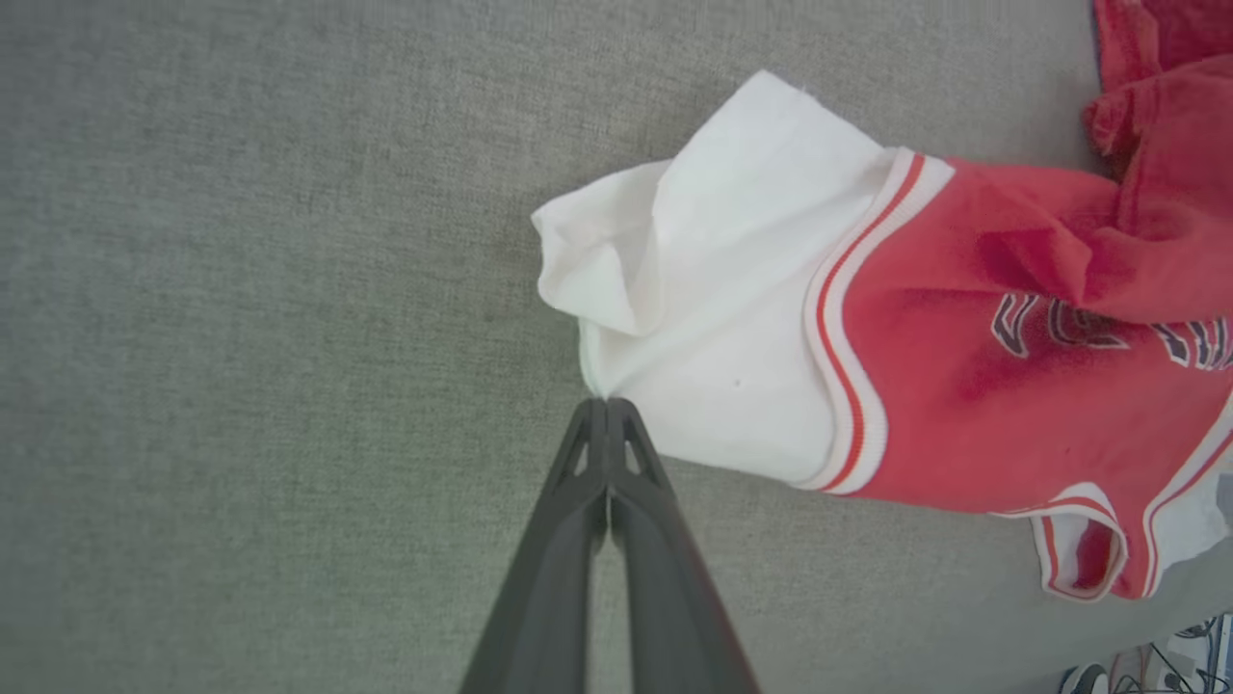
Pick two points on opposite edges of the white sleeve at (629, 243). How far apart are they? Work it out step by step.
Physical size ~ 8.0 cm
Opposite edges: (532, 222), (808, 284)
Size in the image = sqrt((808 - 532)**2 + (284 - 222)**2) = 283 px
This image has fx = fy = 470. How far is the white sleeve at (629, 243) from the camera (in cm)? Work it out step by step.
Depth = focal length * physical size / size in the image = 470 * 8.0 / 283 = 13.3 cm
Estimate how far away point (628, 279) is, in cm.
12.1
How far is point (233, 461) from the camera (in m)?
0.11
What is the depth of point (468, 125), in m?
0.12
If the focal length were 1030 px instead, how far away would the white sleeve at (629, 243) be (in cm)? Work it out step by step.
Depth = focal length * physical size / size in the image = 1030 * 8.0 / 283 = 29.1 cm
